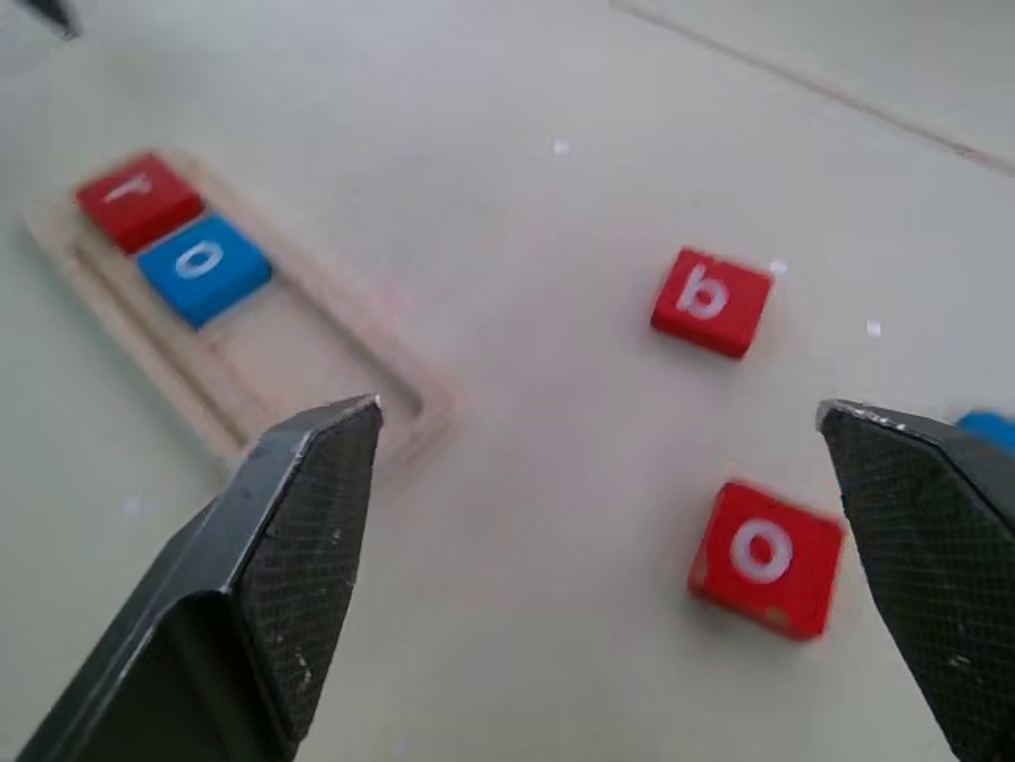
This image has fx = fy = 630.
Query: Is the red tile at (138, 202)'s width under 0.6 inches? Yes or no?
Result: No.
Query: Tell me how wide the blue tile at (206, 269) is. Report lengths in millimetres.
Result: 34 millimetres.
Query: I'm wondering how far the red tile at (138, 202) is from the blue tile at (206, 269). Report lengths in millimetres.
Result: 44 millimetres.
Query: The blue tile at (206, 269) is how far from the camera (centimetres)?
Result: 20.3 centimetres.
